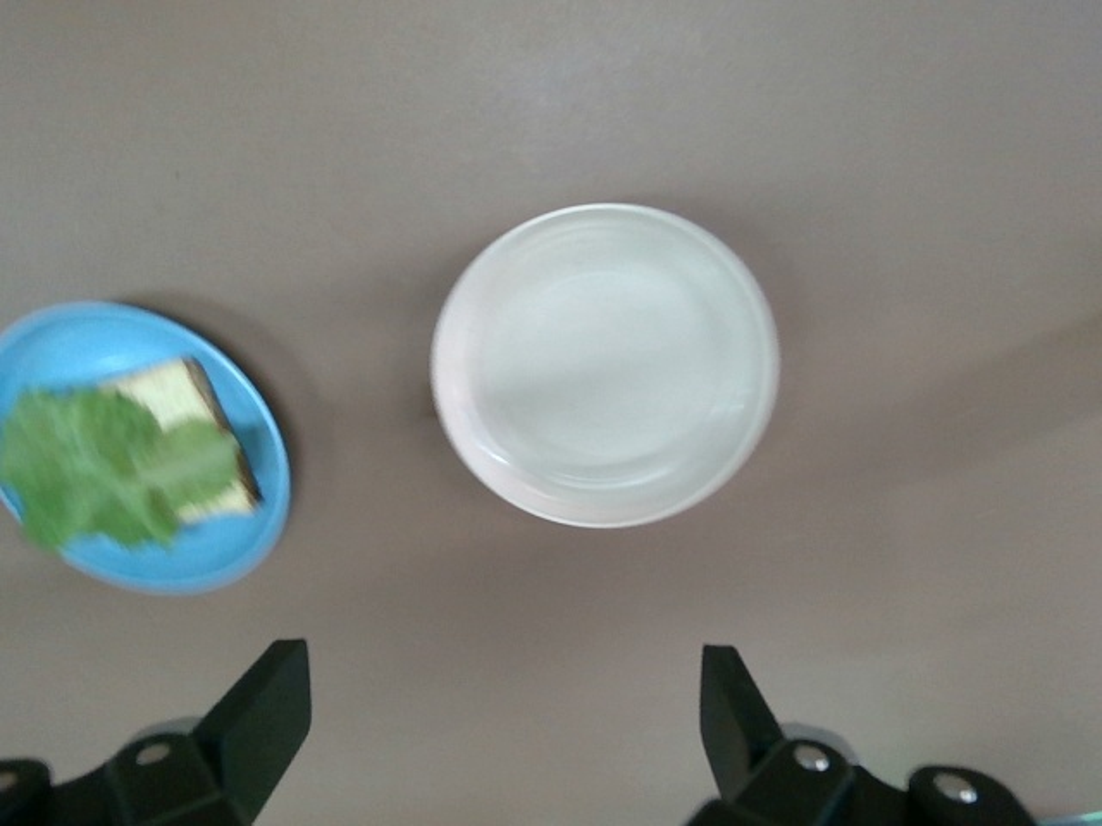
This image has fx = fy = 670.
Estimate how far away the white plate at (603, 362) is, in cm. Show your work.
Physical size ≈ 20.4 cm
Edges: (431, 365), (780, 365)
Size in the image = 780 − 431 = 349 px
Distance from the camera = focal length × physical size ÷ size in the image = 670 × 20.4 ÷ 349 = 39.2 cm
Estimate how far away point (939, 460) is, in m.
0.429
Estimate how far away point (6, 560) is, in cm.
48.8
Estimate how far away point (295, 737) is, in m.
0.142
